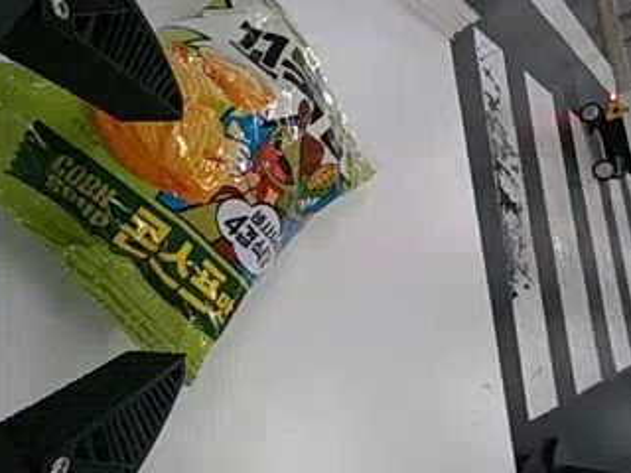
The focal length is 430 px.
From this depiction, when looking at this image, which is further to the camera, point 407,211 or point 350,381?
point 407,211

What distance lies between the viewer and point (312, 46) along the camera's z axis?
37.6 cm

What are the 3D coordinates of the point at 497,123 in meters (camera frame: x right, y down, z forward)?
(1.095, -0.681, 2.493)

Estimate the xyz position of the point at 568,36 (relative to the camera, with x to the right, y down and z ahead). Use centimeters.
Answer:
(253.5, -200.7, 408.5)

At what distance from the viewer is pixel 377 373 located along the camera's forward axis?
35.2 centimetres

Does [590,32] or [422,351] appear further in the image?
[590,32]

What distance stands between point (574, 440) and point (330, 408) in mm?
2798

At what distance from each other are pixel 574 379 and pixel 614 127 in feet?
7.978

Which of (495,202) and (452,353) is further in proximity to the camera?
(495,202)

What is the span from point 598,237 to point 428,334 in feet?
12.717

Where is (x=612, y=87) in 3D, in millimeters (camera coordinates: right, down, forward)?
(3786, -1904, 5174)

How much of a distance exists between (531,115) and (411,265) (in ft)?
9.901

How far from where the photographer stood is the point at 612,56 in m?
5.458

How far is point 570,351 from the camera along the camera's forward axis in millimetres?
2607

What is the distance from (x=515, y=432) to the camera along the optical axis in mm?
1969

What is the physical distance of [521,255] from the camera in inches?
93.26

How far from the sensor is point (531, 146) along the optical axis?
2.805 metres

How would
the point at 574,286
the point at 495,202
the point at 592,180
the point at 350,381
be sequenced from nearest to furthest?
1. the point at 350,381
2. the point at 495,202
3. the point at 574,286
4. the point at 592,180

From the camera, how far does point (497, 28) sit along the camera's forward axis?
109.63 inches

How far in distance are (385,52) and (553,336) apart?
256.3 cm

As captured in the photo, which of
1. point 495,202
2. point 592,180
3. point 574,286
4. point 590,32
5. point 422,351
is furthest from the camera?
point 590,32

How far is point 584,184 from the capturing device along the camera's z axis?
11.461 feet

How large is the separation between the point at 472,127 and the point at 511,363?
1.245 meters
